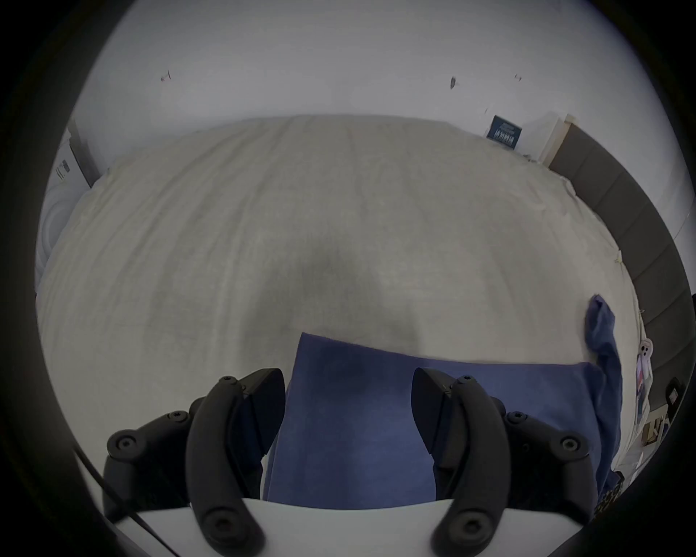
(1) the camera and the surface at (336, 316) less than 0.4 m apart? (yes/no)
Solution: yes
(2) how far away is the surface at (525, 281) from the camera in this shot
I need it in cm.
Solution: 19 cm
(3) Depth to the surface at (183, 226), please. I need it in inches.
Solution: 8 in
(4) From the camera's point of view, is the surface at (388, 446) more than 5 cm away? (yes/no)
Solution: yes
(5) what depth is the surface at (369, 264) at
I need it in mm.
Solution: 181 mm
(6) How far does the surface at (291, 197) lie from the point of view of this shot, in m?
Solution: 0.22 m
